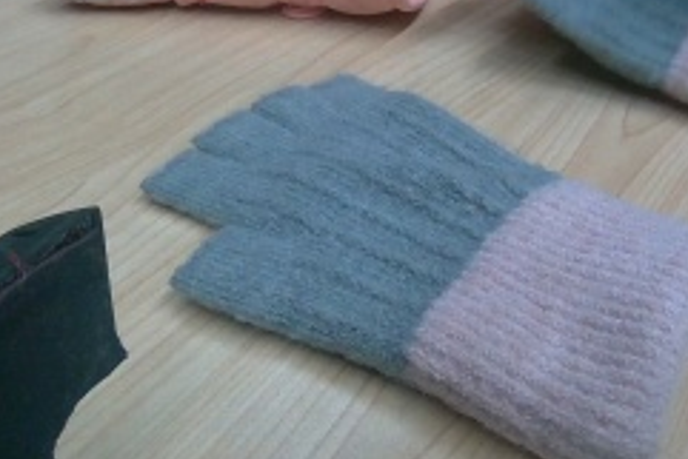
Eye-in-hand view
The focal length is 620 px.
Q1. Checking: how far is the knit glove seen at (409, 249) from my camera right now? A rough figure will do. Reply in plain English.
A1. Depth: 16 centimetres.

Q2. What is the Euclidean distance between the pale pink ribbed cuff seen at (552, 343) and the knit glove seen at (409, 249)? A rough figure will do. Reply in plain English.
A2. 4 centimetres

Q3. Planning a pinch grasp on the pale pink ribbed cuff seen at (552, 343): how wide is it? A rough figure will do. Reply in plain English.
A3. Somewhere near 5 centimetres.

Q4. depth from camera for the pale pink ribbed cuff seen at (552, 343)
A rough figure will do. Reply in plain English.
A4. It's about 14 centimetres away.

